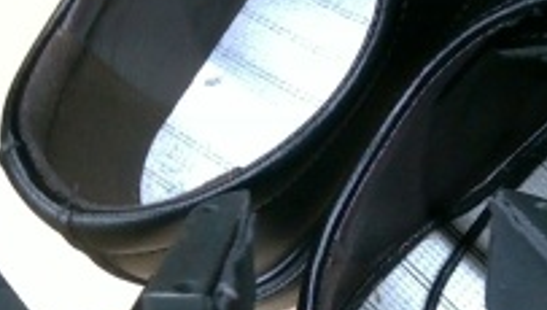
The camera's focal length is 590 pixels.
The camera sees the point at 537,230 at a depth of 8.1 cm.
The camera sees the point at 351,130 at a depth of 12.6 cm.
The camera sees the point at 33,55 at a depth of 14.5 cm.
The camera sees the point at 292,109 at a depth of 21.5 cm.
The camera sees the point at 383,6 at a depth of 12.3 cm.
